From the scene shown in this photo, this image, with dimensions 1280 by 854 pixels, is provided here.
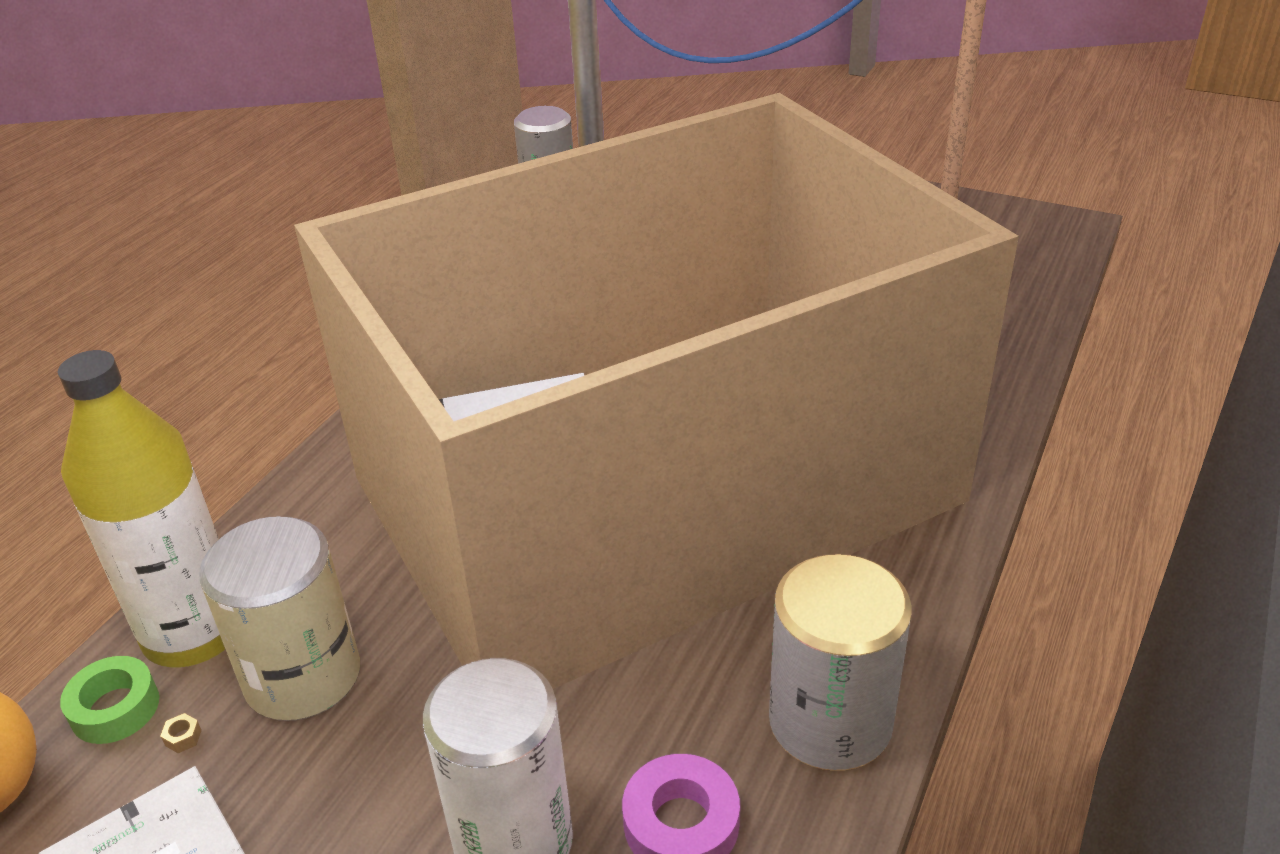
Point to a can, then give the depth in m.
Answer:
(499, 759), 0.560 m

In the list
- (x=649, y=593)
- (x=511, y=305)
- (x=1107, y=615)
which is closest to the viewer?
(x=649, y=593)

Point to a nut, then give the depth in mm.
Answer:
[176,728], 723 mm

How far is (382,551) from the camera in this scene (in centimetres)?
84.3

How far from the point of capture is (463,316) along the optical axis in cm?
85.9

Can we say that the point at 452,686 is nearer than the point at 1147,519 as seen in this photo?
Yes

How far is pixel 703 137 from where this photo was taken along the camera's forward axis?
0.878 metres

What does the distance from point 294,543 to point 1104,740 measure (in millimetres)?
1374

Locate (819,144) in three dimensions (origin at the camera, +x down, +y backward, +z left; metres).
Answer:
(-0.206, -0.860, -0.131)

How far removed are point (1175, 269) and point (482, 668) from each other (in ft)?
8.105

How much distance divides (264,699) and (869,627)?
36.5 centimetres

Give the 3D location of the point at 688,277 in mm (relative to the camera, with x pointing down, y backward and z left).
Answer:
(-120, -946, -39)

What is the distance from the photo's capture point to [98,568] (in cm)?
203.4

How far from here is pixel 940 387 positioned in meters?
0.770

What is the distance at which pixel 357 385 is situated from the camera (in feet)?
2.486

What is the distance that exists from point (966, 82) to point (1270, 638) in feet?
1.782

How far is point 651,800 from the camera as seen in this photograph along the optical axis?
0.655m

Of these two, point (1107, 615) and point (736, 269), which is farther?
point (1107, 615)

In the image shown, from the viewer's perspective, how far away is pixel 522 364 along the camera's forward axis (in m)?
0.910
